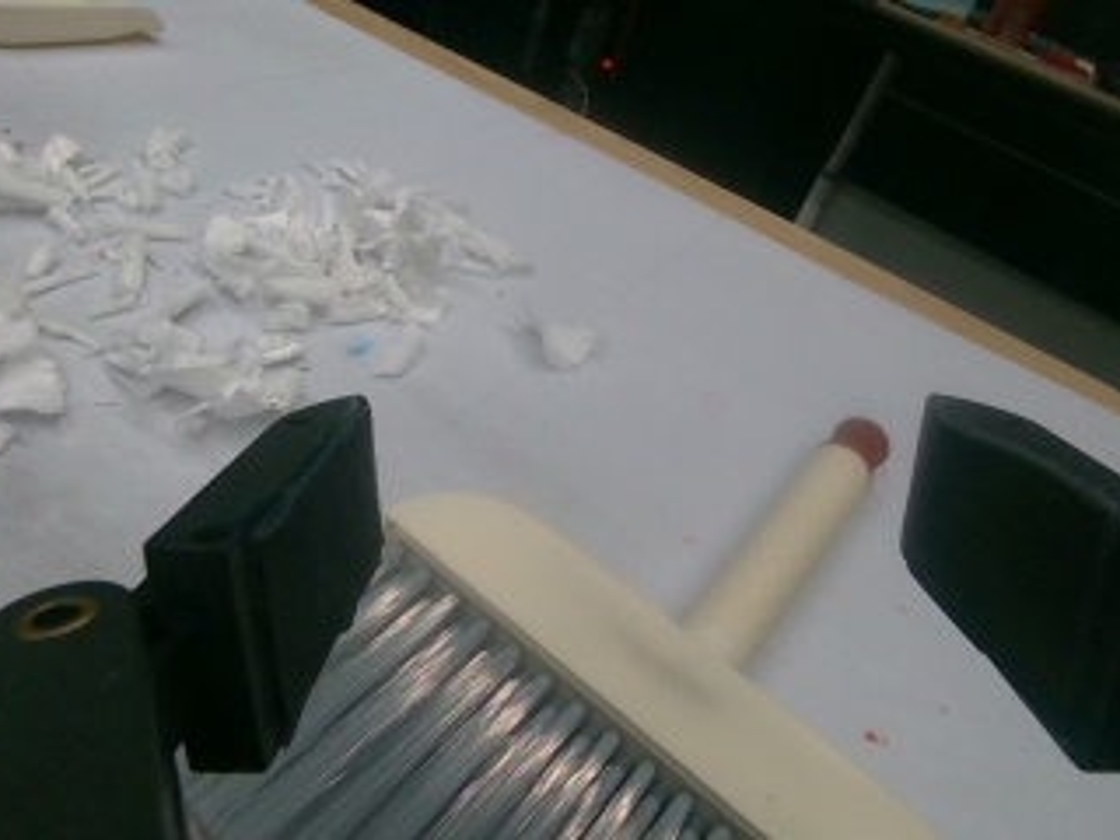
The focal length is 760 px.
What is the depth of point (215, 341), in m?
0.25
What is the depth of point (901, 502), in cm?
29.5
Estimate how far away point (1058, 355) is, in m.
1.59
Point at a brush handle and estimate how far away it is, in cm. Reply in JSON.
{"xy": [729, 621], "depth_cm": 21.8}
